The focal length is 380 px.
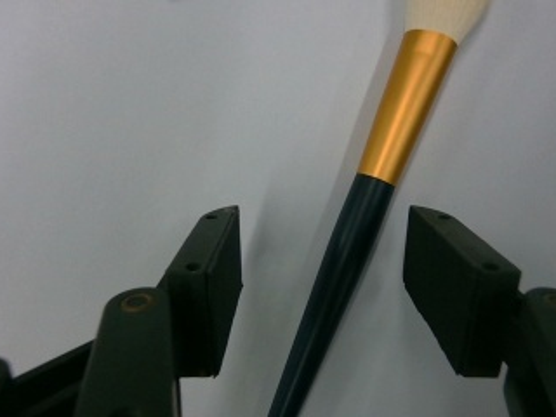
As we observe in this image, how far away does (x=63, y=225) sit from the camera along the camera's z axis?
0.133m

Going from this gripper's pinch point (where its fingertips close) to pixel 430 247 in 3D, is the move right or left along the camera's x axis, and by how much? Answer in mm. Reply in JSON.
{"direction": "right", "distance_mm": 19}

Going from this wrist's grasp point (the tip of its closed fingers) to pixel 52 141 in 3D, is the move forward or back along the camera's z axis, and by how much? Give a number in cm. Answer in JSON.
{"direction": "forward", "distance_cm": 2.1}

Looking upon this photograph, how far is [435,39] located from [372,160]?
0.135 feet

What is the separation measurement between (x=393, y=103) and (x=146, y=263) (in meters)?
0.096

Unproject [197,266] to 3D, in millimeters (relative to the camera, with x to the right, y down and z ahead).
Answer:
(-15, 11, 73)

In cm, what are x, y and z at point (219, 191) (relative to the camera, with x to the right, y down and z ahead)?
(-1.9, -0.5, 12.6)

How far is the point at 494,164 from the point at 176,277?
0.333 ft

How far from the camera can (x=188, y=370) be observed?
0.075m

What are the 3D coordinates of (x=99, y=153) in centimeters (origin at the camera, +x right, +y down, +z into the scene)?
(-6.1, -1.9, 13.1)

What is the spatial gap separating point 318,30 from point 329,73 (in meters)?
0.015

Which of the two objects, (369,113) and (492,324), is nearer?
(492,324)

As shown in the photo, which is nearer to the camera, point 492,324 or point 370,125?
point 492,324

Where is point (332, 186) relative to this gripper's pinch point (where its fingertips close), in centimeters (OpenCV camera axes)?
(0.3, -1.3, 0.9)

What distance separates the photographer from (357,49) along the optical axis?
12.0 cm

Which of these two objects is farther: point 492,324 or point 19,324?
point 19,324

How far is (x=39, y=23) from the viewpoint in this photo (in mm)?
133

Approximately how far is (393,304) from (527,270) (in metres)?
0.043

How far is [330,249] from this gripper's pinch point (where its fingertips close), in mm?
9

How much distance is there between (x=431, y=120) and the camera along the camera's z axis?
0.118m

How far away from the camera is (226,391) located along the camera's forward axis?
0.125m

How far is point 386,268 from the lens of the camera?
11.9cm

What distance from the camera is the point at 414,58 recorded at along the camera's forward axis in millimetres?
112

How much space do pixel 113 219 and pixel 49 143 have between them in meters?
0.036

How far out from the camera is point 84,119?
0.431 feet
